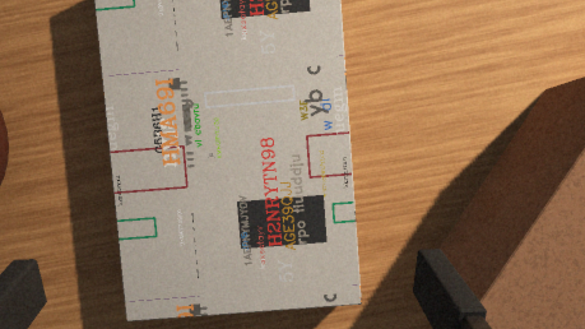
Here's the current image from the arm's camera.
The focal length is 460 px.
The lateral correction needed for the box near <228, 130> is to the left.
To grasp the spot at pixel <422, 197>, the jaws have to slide right.
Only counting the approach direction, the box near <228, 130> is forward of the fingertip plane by 18 centimeters.
